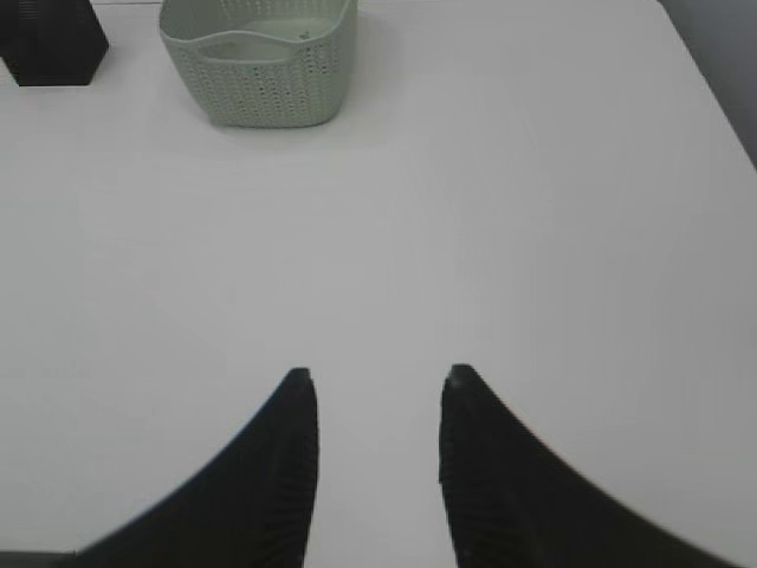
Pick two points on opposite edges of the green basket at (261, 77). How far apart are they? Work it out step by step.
True size ≈ 14.5 cm
Edges: (174, 64), (353, 64)
Apparent size = 353 - 174 = 179 px
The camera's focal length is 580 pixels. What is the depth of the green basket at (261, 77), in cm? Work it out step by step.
Depth = focal length * true size / apparent size = 580 * 14.5 / 179 = 47.0 cm
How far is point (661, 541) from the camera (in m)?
0.06
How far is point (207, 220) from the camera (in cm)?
45.4
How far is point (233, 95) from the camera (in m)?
0.48
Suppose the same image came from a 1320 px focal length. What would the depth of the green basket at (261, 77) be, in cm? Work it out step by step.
Depth = focal length * true size / apparent size = 1320 * 14.5 / 179 = 106.9 cm
